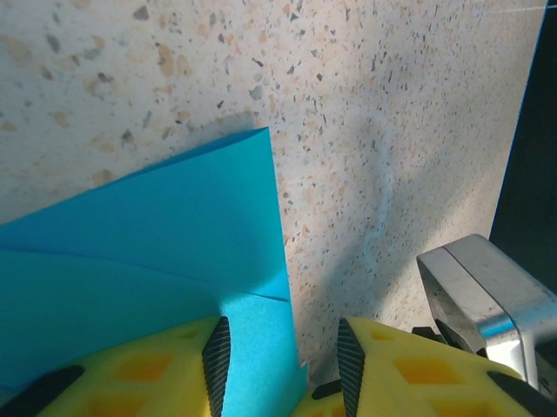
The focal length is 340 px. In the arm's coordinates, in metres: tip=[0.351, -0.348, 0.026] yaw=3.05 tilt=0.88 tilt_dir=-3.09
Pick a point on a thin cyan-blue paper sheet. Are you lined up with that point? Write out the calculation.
Thin cyan-blue paper sheet: at (172, 245)
Going straight down, the gripper lands at: (245, 310)
Offset right in the image ~ -0.022 m
Offset up in the image ~ 0.030 m
Image right, in the arm's axes = (cos(yaw), sin(yaw)) = (cos(3.05), sin(3.05)) = (-0.996, 0.091)
Image up, in the arm's axes = (-sin(yaw), cos(yaw)) = (-0.091, -0.996)
Move = offset right * image right + offset up * image up = -0.022 * (-0.996, 0.091) + 0.030 * (-0.091, -0.996) = (0.019, -0.032) m
Goal = tip + move = (0.351, -0.348) + (0.019, -0.032) = (0.370, -0.380) m
Length of the move = sqrt(0.019**2 + (-0.032)**2) = 0.037 m
Lined up (within 0.02 m)? 0.037 >= 0.02, so no
